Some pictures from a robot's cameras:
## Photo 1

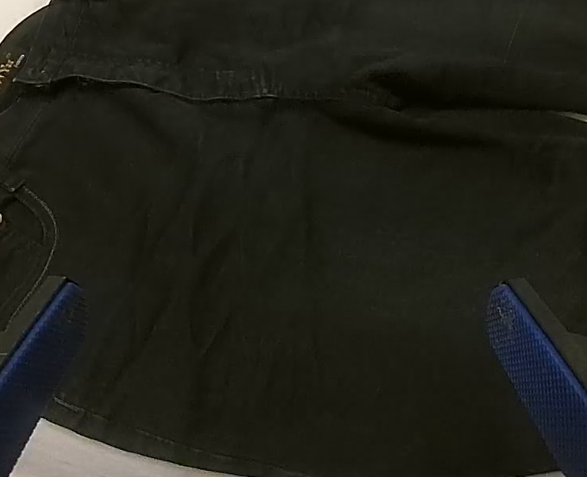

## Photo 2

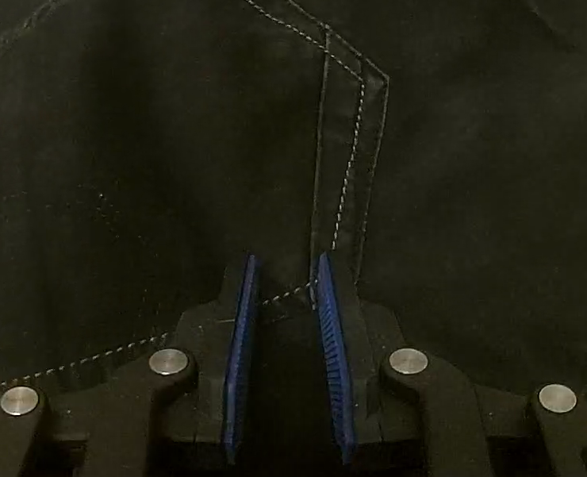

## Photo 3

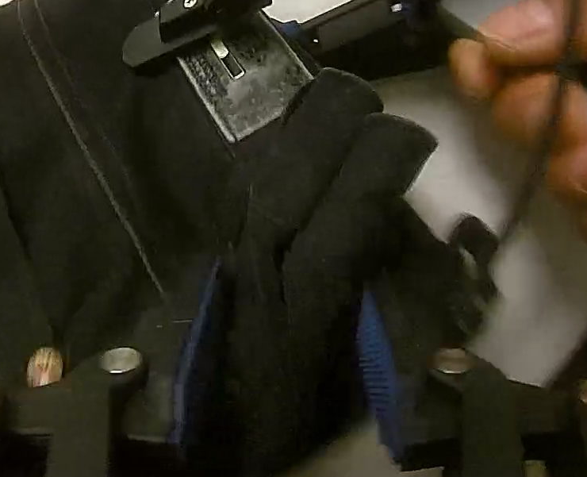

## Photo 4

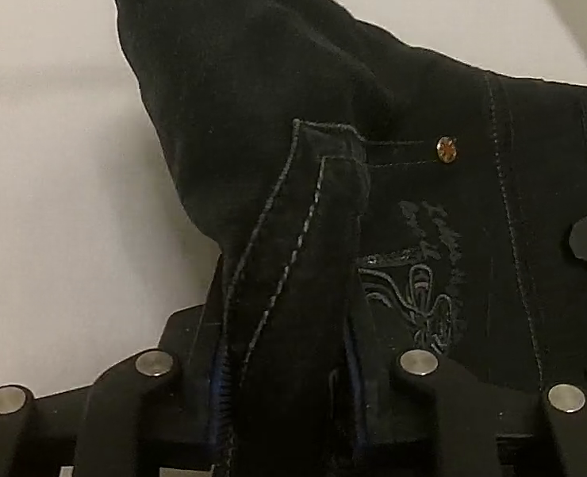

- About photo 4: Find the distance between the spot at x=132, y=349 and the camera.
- About 19.1 centimetres.
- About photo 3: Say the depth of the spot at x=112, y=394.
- About 7.1 centimetres.
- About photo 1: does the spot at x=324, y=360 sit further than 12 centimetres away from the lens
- Yep.
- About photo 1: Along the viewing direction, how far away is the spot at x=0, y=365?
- About 7.9 centimetres.
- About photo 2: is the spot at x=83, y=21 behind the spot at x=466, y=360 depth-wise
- Yep.
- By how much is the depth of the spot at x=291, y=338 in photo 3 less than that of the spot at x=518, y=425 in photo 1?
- 12.2 centimetres.
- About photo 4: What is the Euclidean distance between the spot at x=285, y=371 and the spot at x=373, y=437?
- About 2.8 centimetres.
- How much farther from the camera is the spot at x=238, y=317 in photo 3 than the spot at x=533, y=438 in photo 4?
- 4.1 centimetres.
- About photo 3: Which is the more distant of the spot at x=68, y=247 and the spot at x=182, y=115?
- The spot at x=182, y=115.
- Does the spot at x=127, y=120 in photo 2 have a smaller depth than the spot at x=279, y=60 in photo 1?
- Yep.
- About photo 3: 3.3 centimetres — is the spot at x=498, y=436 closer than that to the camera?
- Nope.
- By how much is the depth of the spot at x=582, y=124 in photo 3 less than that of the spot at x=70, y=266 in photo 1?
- 18.5 centimetres.
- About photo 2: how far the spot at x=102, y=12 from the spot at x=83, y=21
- About 0.7 centimetres.
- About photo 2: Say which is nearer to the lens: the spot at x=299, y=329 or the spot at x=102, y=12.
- The spot at x=299, y=329.
